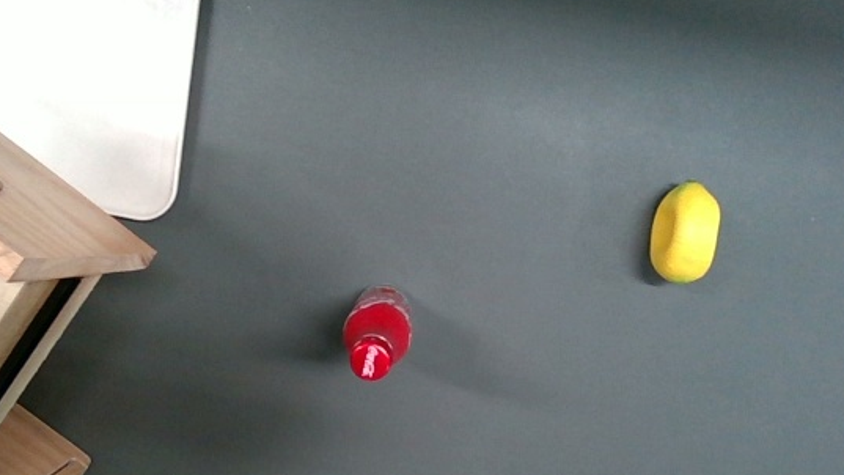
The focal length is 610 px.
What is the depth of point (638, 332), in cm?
56.9
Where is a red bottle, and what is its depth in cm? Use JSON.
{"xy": [376, 329], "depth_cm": 42.0}
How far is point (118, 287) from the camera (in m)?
0.59
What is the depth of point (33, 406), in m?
0.62
